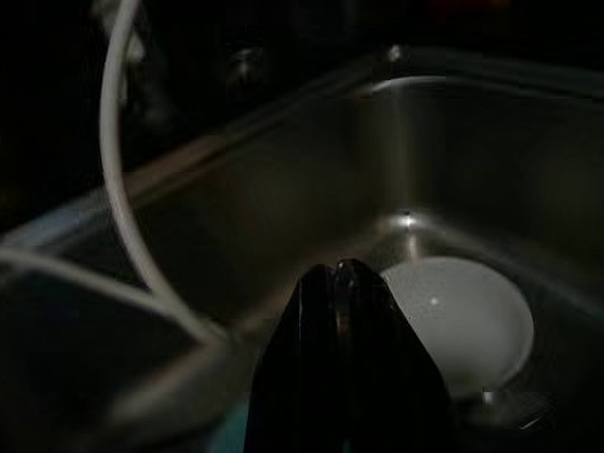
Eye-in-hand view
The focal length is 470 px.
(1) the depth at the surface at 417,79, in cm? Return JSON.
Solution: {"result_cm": 47.0}
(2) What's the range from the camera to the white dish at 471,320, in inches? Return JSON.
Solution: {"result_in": 16.5}
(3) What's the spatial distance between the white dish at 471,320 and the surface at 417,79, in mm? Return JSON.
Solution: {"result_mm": 241}
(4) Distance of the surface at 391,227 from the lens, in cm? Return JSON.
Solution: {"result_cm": 54.5}
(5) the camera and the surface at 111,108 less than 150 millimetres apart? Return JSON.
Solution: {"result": false}
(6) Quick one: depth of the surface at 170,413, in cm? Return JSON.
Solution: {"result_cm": 42.7}
